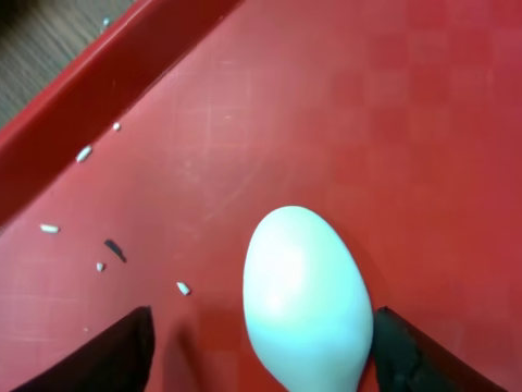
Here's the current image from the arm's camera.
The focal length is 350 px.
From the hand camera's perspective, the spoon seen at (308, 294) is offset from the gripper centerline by 0.008 metres up.
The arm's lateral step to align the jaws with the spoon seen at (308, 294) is 0.012 metres to the right.
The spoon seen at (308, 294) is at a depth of 0.094 metres.
